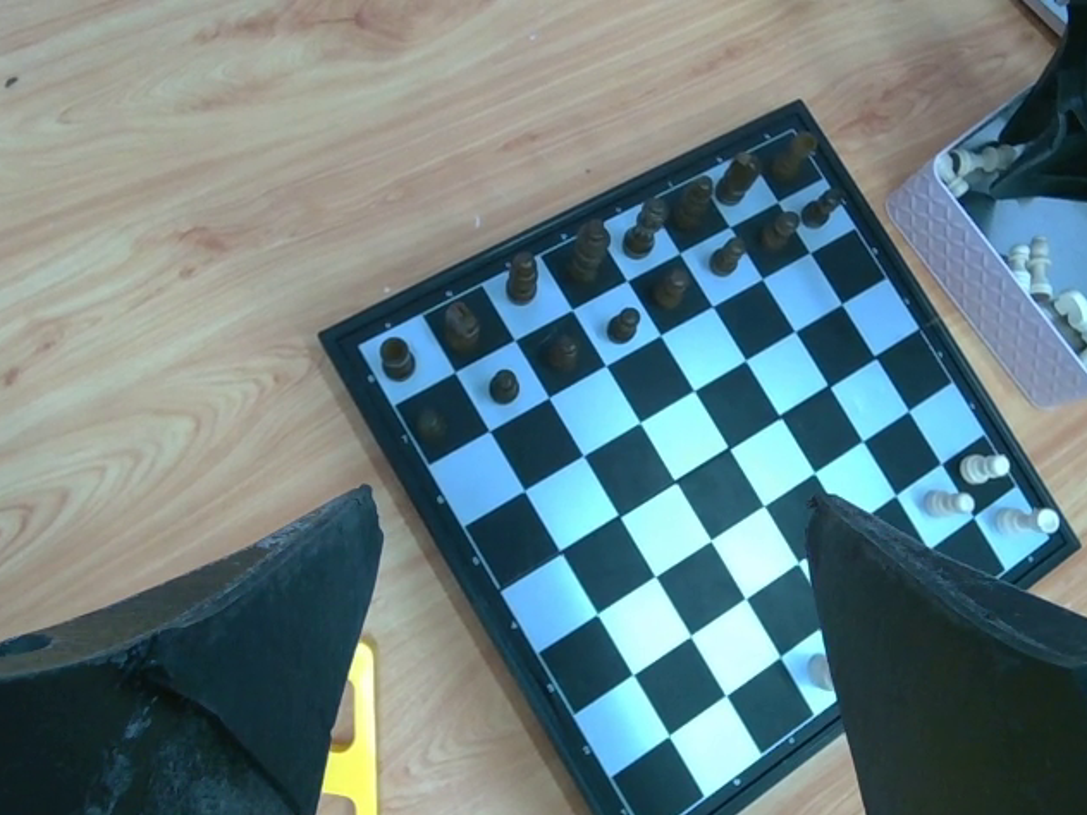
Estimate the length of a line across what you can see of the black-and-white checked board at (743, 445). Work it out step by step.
Real span ≈ 31.2 cm
Endpoints: (474, 605), (942, 328)
Span in pixels = √((942 − 474)² + (605 − 328)²) = 544 px
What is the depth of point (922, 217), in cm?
45.2
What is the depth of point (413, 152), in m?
0.423
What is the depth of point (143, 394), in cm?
37.5
